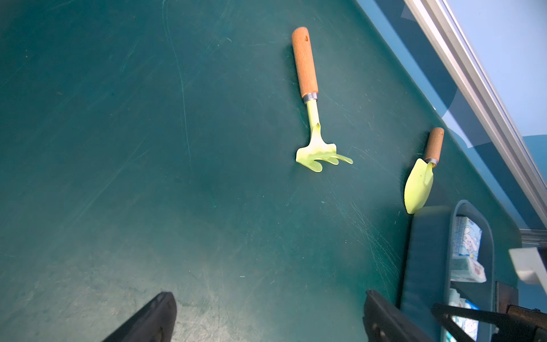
What's the distance from my viewpoint to point (x=181, y=332)?
A) 0.179 m B) 0.310 m
A

the depth at point (x=311, y=193)?
A) 0.060 m B) 0.254 m C) 0.124 m
B

What's the depth of point (x=395, y=100) in this frame?
A) 0.351 m B) 0.183 m
A

Range to point (x=419, y=175)?
A) 0.345 m B) 0.666 m C) 1.287 m
A

Can you tell how far point (x=365, y=96) is from the camera?
A) 0.114 m B) 0.317 m C) 0.190 m D) 0.068 m
B

